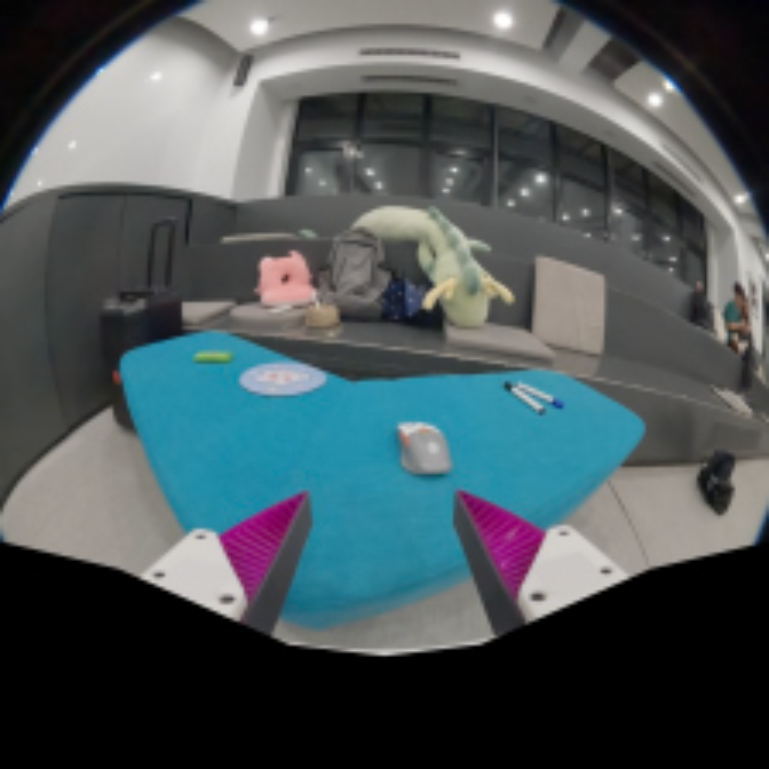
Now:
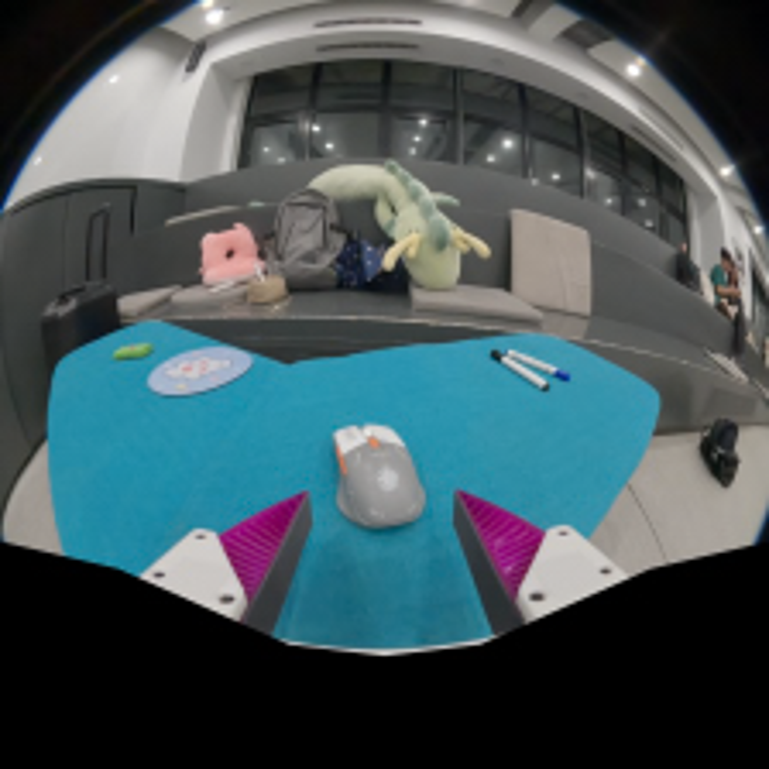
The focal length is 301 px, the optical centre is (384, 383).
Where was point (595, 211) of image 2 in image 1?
[615, 253]
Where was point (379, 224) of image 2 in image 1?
[420, 266]
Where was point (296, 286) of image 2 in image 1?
[347, 315]
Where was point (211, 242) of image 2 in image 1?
[268, 265]
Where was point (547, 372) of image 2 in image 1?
[545, 401]
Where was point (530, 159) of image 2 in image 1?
[560, 196]
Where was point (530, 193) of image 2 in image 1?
[556, 237]
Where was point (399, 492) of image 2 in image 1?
[439, 457]
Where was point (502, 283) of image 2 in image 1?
[525, 323]
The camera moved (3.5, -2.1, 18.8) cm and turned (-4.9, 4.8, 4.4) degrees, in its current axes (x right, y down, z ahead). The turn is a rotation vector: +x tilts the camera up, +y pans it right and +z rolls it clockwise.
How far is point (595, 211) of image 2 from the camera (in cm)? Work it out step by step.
Match in image 1: (615, 253)
Lens distortion: too large to triangulate
Estimated depth ≈ 153.5 cm
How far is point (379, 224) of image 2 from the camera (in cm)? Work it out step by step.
Match in image 1: (420, 266)
Lens distortion: too large to triangulate
Estimated depth ≈ 117.6 cm
